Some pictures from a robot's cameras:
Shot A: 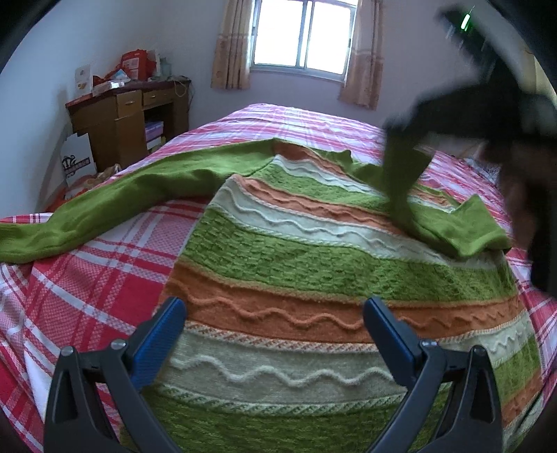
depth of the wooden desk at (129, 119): 104.7 cm.
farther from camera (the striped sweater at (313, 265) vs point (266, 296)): The striped sweater at (313, 265).
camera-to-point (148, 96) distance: 117.3 cm.
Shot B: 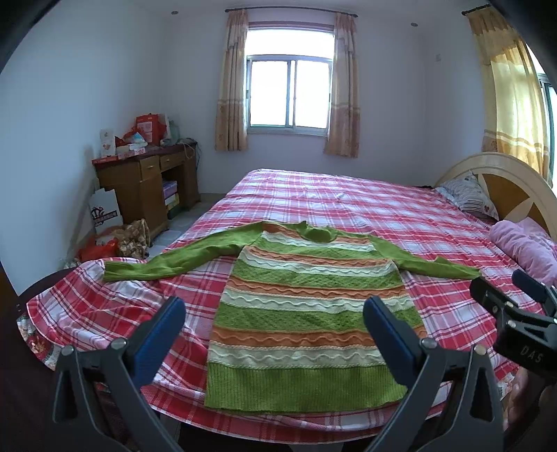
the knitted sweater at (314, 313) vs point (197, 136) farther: Point (197, 136).
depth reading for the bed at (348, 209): 88.2 cm.
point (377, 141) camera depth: 208.4 cm.
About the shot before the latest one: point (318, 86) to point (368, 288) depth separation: 153.2 cm.
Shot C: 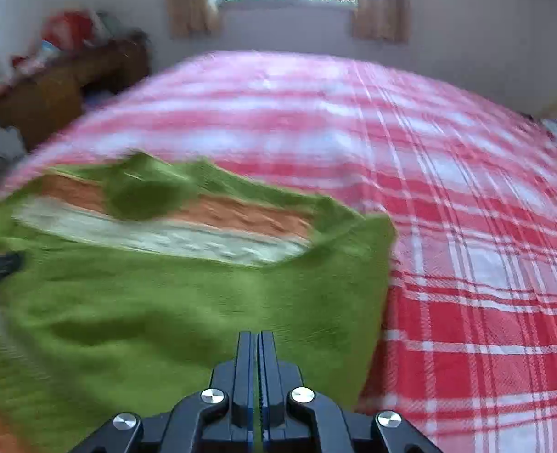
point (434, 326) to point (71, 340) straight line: 25.6 cm.
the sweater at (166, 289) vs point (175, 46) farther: Point (175, 46).
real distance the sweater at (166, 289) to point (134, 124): 37.7 cm.
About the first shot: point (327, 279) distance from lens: 14.1 cm.
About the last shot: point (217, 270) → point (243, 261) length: 1.9 cm.
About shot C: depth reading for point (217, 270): 19.4 cm.
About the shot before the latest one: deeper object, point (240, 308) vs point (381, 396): Point (240, 308).
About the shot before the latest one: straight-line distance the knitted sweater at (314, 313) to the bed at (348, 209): 62.5 cm.
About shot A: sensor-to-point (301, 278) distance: 14.1 cm.
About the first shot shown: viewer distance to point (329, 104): 176.0 cm.
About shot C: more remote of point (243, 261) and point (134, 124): Point (134, 124).
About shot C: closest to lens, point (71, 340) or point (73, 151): Point (71, 340).
